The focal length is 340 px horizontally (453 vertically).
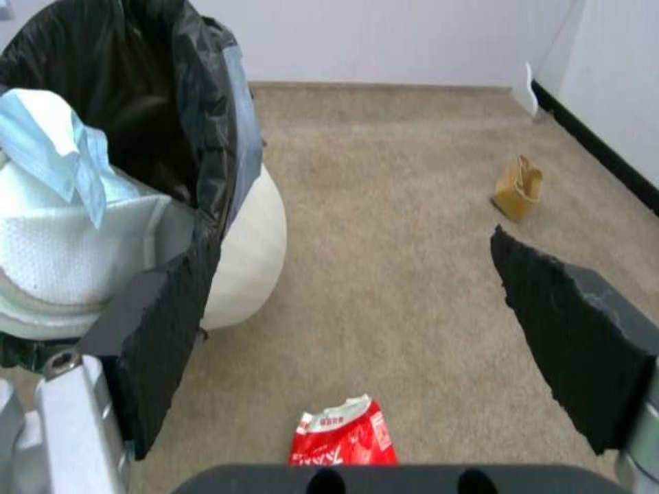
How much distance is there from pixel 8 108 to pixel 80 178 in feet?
0.19

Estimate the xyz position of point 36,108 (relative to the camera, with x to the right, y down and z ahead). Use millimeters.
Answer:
(-212, -77, 239)

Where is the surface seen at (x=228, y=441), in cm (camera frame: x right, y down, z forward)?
(-13.9, 19.7, 45.3)

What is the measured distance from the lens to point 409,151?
97.3cm

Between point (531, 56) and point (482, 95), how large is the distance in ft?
0.85

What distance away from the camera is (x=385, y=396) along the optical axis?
54.5cm

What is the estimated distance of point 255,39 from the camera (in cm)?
87.1

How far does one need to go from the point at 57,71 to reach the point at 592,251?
45.87 inches

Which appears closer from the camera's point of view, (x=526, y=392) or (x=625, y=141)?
(x=526, y=392)

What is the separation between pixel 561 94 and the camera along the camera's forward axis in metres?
1.36

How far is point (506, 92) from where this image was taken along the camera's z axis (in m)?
1.41

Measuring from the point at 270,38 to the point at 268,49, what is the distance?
22mm

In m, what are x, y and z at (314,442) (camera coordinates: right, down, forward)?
(-0.021, 0.193, 0.442)

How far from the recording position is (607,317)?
2.99 inches

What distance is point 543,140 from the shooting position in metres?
1.24

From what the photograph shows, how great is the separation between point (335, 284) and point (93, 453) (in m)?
0.59

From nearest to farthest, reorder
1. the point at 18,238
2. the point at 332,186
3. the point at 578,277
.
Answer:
the point at 578,277 < the point at 18,238 < the point at 332,186

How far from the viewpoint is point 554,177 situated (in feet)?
3.63

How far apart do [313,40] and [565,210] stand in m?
0.84

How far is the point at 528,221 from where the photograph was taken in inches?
36.37

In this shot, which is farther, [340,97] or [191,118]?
[340,97]

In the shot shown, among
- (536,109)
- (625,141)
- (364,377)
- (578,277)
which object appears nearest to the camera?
(578,277)

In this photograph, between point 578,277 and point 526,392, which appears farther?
point 526,392
